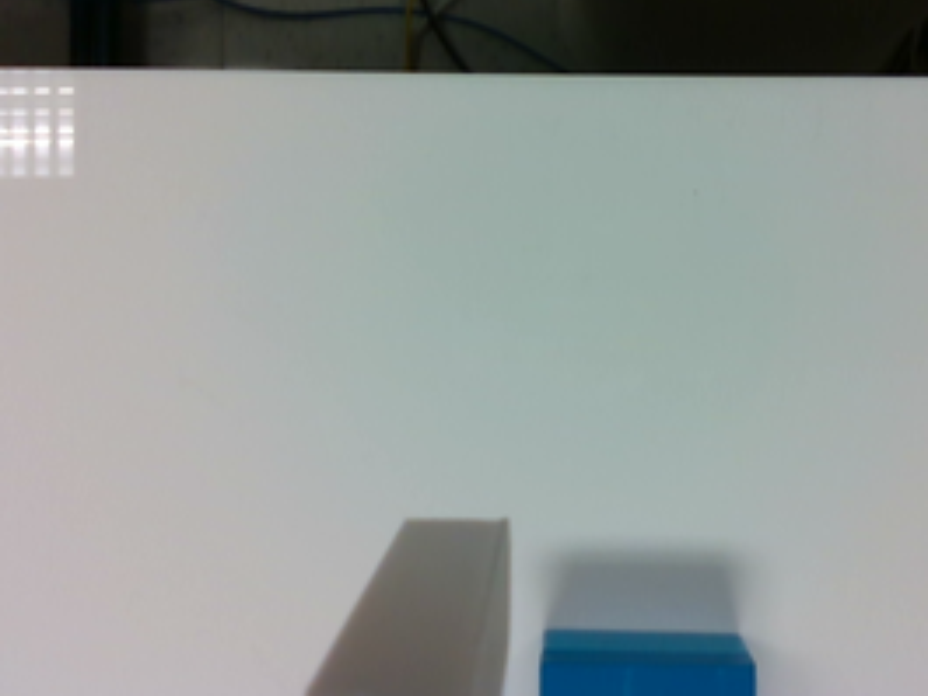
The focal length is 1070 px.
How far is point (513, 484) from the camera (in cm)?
36.9
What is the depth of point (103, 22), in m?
1.30
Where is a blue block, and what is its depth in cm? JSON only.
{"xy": [583, 662], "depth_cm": 34.1}
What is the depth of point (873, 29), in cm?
98.1
